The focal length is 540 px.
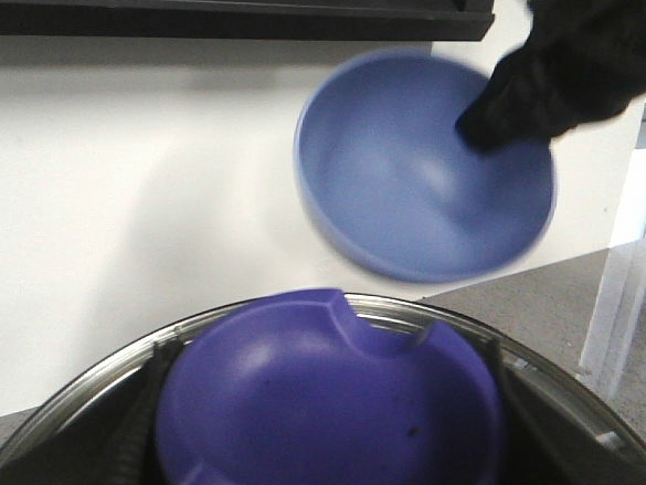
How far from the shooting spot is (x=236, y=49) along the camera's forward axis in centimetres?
43.8

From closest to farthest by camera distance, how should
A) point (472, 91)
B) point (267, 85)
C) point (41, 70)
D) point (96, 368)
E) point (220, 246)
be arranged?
1. point (96, 368)
2. point (472, 91)
3. point (41, 70)
4. point (267, 85)
5. point (220, 246)

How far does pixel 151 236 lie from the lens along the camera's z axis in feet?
1.51

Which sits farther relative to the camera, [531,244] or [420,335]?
[531,244]

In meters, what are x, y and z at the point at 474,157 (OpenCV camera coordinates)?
(0.092, -0.052, 0.329)

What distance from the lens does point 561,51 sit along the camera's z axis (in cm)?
25.2

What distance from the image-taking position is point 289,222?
52.0 centimetres

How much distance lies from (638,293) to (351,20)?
521 millimetres

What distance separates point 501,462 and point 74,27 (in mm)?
333

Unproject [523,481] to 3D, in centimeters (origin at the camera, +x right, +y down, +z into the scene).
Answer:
(3.0, 3.5, 8.2)

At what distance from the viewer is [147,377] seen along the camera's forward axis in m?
0.09

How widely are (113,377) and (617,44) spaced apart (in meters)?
0.24

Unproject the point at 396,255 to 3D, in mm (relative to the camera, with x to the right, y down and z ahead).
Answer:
(40, 7, 293)

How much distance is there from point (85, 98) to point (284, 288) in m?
0.25

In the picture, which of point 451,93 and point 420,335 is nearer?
point 420,335

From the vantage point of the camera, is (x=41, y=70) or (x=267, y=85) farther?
(x=267, y=85)

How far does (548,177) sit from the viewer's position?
11.55 inches

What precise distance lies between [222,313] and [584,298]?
0.62 meters

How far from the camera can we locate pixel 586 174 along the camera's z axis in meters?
0.72

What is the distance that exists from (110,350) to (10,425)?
91 millimetres

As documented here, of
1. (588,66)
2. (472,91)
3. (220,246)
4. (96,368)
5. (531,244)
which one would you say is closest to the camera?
(96,368)

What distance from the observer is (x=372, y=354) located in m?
0.10

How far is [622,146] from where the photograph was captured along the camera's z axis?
73.1cm
